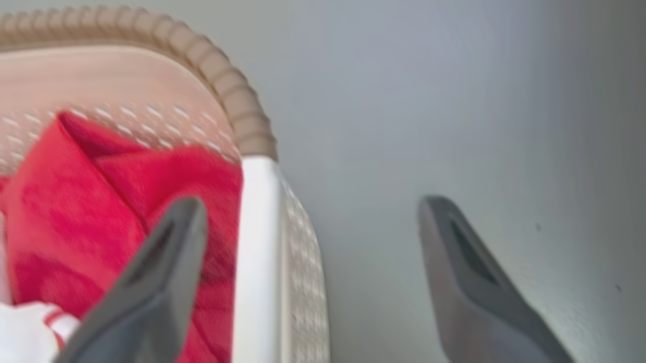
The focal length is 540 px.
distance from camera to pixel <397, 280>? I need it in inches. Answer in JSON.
{"value_in": 10.2}
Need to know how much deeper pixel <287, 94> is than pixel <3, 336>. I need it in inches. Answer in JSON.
{"value_in": 4.4}
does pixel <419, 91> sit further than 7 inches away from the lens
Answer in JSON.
{"value": true}
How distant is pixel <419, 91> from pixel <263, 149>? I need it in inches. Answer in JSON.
{"value_in": 6.5}
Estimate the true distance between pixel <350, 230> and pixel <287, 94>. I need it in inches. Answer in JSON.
{"value_in": 3.6}
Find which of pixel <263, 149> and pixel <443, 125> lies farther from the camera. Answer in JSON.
{"value": "pixel <443, 125>"}
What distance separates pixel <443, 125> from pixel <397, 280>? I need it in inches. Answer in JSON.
{"value_in": 3.3}
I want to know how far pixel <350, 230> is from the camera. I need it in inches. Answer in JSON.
{"value_in": 10.7}
